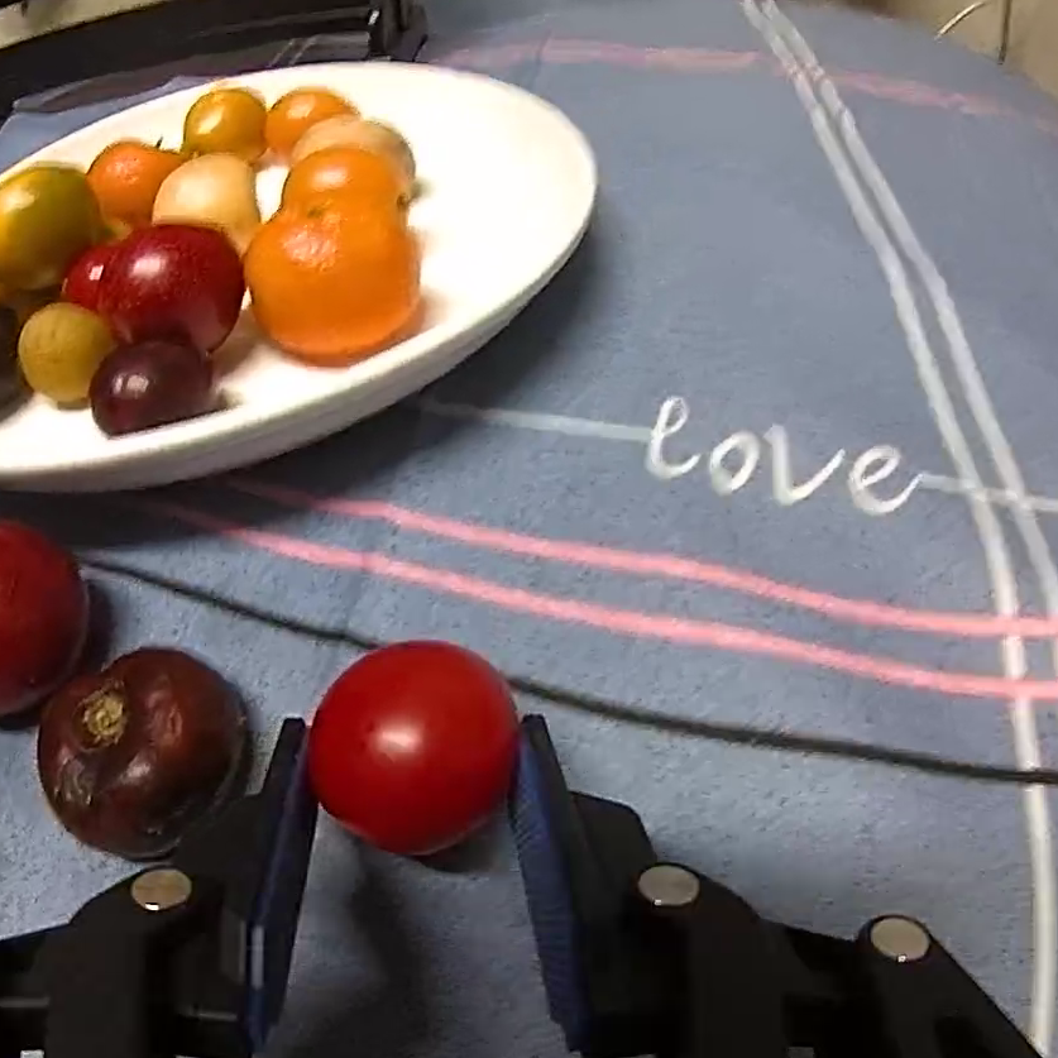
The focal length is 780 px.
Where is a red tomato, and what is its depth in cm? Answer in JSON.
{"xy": [417, 732], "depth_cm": 10.2}
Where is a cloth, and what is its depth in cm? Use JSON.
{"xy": [881, 424], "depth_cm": 16.8}
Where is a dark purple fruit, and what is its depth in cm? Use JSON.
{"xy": [137, 743], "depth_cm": 12.4}
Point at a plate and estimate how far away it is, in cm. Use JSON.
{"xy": [508, 178], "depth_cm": 24.0}
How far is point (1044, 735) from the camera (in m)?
0.114
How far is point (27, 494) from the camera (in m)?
0.194
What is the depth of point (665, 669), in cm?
14.2
